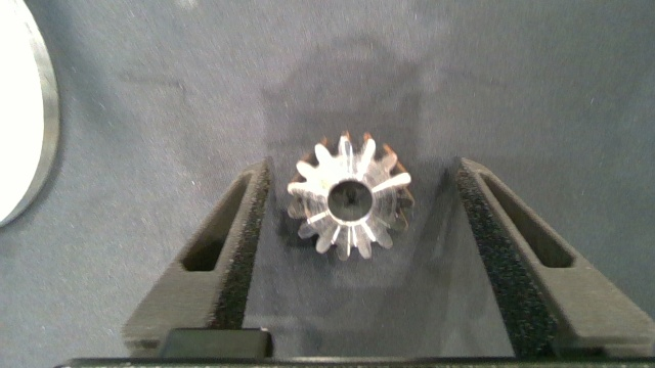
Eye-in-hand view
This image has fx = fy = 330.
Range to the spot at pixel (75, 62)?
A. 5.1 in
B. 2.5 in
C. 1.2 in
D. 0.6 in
A

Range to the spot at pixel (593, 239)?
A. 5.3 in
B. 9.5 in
A

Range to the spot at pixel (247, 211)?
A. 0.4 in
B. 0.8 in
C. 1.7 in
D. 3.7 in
D

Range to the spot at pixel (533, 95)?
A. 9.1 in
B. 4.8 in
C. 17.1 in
B

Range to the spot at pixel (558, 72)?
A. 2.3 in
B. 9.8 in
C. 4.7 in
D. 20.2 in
C

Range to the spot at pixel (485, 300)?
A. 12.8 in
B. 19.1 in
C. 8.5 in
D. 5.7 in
D

